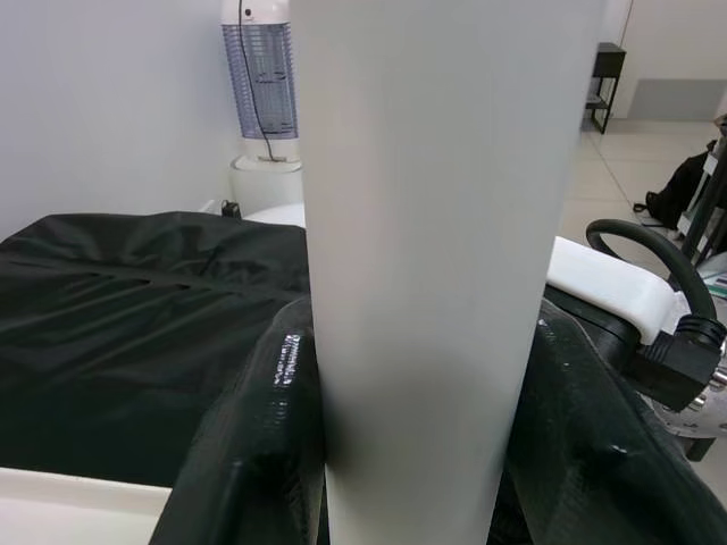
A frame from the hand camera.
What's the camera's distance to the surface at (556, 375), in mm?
63 millimetres

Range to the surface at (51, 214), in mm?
686 millimetres

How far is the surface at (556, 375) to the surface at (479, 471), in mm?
21 millimetres

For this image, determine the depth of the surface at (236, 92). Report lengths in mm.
1156 millimetres

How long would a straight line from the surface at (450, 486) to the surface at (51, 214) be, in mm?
788 millimetres

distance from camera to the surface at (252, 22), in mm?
1049 millimetres

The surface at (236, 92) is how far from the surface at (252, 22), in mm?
174 millimetres

